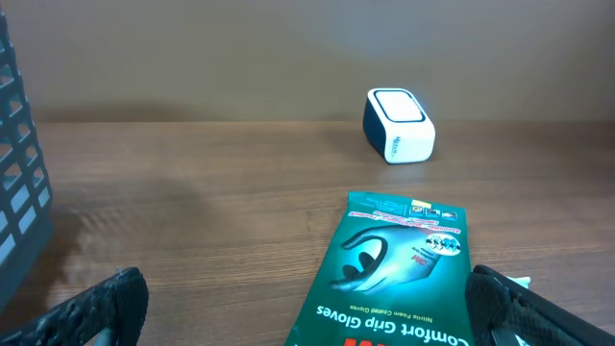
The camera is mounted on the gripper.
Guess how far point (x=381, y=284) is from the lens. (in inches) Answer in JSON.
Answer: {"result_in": 10.6}
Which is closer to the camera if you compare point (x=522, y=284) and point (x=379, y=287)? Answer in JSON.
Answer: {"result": "point (x=379, y=287)"}
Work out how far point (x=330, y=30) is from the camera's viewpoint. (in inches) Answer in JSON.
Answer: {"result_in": 21.2}
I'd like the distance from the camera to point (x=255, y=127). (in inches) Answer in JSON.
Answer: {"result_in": 22.7}
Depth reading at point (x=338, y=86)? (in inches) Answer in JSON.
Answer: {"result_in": 23.5}
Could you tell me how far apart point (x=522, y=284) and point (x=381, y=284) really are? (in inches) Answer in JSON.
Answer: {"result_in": 6.1}
